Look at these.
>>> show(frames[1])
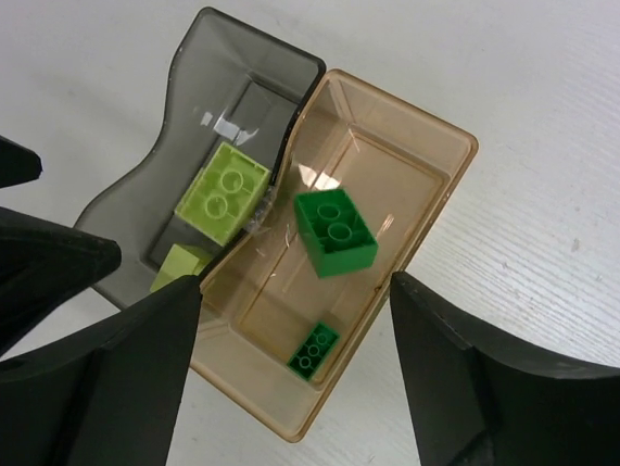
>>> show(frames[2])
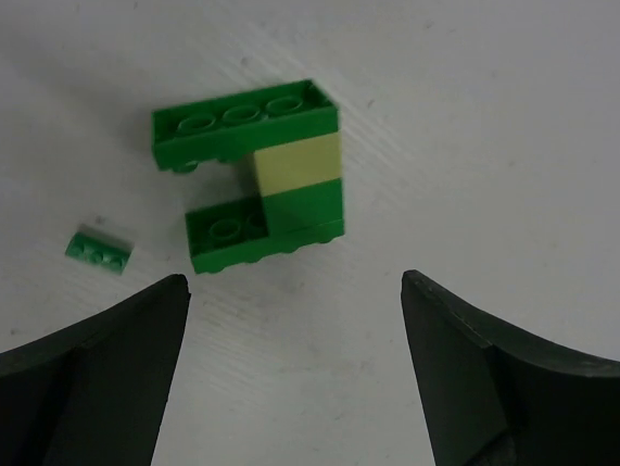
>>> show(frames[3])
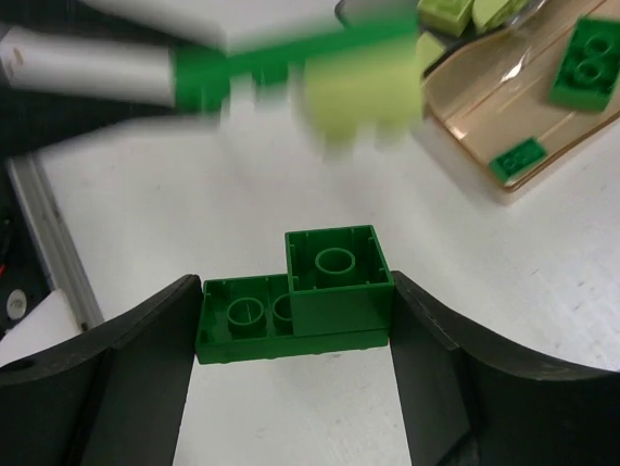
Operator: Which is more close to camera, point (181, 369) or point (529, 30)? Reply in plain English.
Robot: Point (181, 369) is nearer.
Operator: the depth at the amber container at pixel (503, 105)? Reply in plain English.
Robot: Estimated at 280 millimetres.
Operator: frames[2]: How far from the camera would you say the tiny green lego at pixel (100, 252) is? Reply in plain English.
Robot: About 178 millimetres from the camera.
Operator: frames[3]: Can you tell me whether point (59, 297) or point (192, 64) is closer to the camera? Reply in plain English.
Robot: Point (192, 64) is closer.
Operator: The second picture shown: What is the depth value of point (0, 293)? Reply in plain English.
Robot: I'd say 181 millimetres.
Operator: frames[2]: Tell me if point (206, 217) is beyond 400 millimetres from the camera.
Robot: No.
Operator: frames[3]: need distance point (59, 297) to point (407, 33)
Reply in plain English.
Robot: Straight line: 431 millimetres.
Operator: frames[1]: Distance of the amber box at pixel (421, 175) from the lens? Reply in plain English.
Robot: About 252 millimetres.
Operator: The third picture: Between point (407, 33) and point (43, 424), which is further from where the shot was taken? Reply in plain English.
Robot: Point (407, 33).
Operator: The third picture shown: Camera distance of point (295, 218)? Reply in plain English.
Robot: It's 333 millimetres away.
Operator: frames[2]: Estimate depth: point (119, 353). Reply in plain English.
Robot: Somewhere near 97 millimetres.
